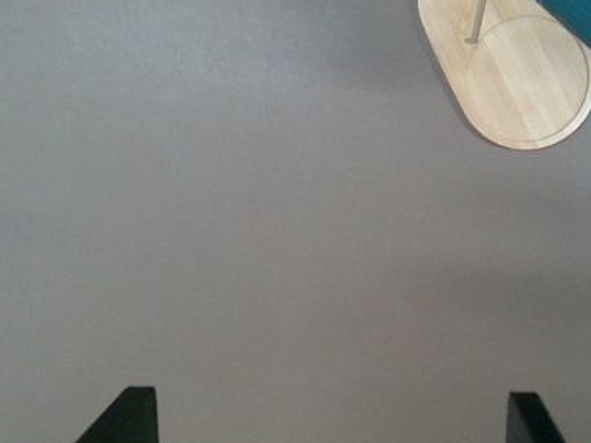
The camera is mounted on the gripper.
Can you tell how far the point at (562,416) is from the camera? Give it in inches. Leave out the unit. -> 24.1
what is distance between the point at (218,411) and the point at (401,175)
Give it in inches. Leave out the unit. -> 12.7
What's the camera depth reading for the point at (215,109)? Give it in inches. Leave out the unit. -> 23.8
